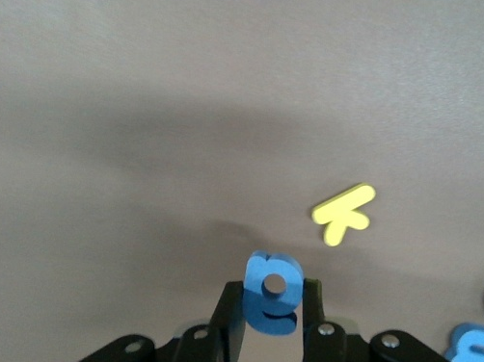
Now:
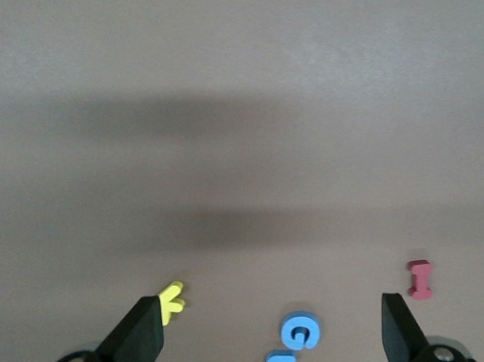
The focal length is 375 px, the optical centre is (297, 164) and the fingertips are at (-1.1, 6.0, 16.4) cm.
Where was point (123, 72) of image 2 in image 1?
out of view
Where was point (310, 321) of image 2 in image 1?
out of view
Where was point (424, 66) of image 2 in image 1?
out of view
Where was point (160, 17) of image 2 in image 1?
out of view
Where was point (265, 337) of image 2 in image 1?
[462, 300]
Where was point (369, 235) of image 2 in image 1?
out of view
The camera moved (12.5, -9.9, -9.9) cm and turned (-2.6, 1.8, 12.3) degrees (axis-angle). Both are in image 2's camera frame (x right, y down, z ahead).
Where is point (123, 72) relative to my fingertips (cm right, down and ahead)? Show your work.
Same point in image 1: out of view, so can't triangulate
Depth ≈ 26.1 cm
Right of the camera = (x - centre x) × depth / focal length = (123 - 297) × 26.1 / 375 = -12.1 cm
Down from the camera = (y - centre y) × depth / focal length = (72 - 164) × 26.1 / 375 = -6.4 cm
From the fingertips = (right, down, depth) - fingertips = (-12.1, -6.4, 26.1) - (-1.1, 6.0, 16.4) = (-11.0, -12.4, 9.7) cm
Between the fingers? no
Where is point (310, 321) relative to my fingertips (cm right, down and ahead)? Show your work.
Same point in image 1: out of view, so can't triangulate
Depth ≈ 30.0 cm
Right of the camera ≈ 1.1 cm
Down from the camera ≈ 12.7 cm
From the fingertips = (right, down, depth) - fingertips = (1.1, 12.7, 30.0) - (-1.1, 6.0, 16.4) = (2.2, 6.7, 13.6) cm
Between the fingers? no
